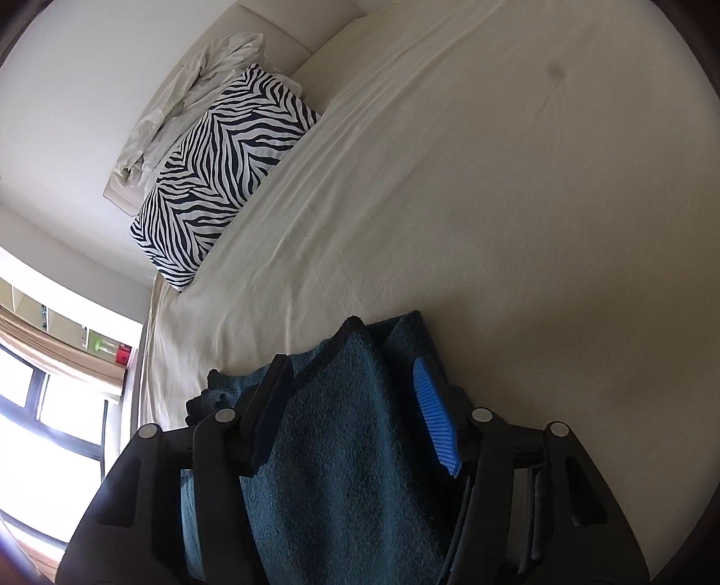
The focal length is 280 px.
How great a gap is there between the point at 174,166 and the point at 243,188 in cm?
24.5

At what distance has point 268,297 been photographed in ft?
0.990

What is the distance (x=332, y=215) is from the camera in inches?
10.82

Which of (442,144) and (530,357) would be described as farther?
(442,144)

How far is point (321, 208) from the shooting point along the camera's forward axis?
29.7 centimetres

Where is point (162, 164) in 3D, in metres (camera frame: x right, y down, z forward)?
(-0.595, -0.396, 0.655)

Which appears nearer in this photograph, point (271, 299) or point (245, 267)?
point (271, 299)

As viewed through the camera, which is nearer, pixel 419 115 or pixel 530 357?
pixel 530 357

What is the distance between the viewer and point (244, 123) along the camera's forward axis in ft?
1.743

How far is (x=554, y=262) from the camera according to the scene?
0.383 ft

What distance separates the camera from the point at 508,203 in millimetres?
147

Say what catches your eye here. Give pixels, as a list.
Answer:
- window (49, 427)

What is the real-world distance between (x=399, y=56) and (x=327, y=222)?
38.9 cm

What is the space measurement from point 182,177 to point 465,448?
78.6 cm

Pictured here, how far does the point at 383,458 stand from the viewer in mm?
129

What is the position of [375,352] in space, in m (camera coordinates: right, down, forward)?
(0.013, 0.036, 0.162)

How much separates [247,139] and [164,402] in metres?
0.612

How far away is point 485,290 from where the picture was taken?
14.0cm
